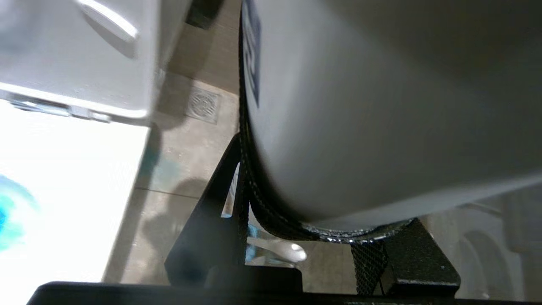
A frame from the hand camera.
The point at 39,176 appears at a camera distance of 0.311m.
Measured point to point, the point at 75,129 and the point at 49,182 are 0.069m apart.
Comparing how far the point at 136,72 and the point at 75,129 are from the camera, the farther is the point at 75,129.
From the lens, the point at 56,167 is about 0.320m away.
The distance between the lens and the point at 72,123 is 0.334m.
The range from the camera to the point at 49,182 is 0.314m.
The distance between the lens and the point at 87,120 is 0.341m.
